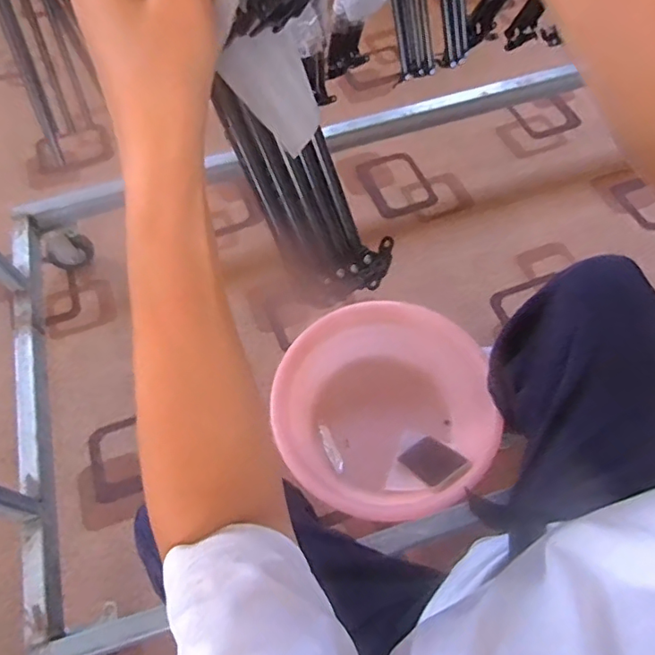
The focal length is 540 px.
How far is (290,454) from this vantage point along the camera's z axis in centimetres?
83.8

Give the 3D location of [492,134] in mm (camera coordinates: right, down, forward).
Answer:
(405, -473, 1330)

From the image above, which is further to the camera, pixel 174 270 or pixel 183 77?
pixel 174 270

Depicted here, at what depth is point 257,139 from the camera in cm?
28.9

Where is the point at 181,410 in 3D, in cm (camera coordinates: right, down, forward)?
(-7.0, 3.9, 25.8)

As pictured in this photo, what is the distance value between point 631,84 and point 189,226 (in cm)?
22.7

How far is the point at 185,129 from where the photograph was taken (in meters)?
0.223

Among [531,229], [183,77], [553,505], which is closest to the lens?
[183,77]

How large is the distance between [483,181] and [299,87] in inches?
42.50

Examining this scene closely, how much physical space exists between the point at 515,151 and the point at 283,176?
1122 mm

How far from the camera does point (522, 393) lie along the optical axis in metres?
0.696

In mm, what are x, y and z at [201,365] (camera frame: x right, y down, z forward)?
(-60, 18, 258)

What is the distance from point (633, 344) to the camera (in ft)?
1.768

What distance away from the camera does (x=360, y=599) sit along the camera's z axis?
0.486 meters

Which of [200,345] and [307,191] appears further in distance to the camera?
[307,191]

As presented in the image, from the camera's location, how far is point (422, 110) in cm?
113.6

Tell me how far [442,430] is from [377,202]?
0.556 metres

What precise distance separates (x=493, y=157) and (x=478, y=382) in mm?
626

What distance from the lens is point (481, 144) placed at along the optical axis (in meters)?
1.336

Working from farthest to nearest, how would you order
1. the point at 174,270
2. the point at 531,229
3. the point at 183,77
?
1. the point at 531,229
2. the point at 174,270
3. the point at 183,77

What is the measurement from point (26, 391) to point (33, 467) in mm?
129

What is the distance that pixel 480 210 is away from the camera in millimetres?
1193

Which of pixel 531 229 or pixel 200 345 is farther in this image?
pixel 531 229
